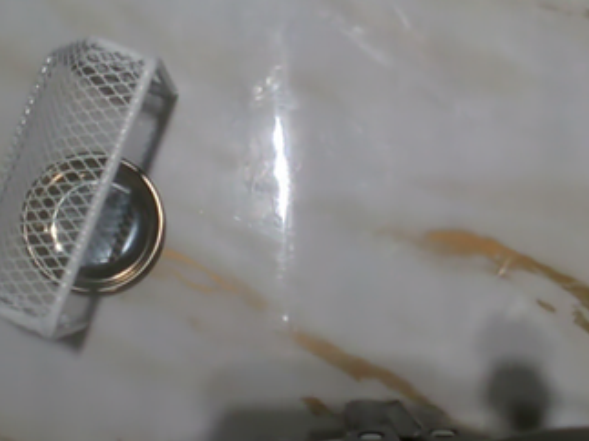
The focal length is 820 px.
How far does the camera sit from the point at column 418, row 232?
=> 0.368 m.
What's the spatial distance between the point at column 586, row 53 and the point at column 418, row 232?
=> 0.108 m.
How long would a straight line from the point at column 493, row 203 to the point at column 338, row 11 be?
=> 0.109 m.
Along the viewing direction, how far away is the point at column 493, row 203?
=> 0.370 m.
What's the distance to the point at column 484, row 201 from the camera position?
=> 0.370 m.
Can you estimate how far the point at column 484, row 201 is from the point at column 132, row 323?
=> 0.164 m.
Give the depth of the point at column 338, row 11 relative to the camera.
=> 0.373 m.
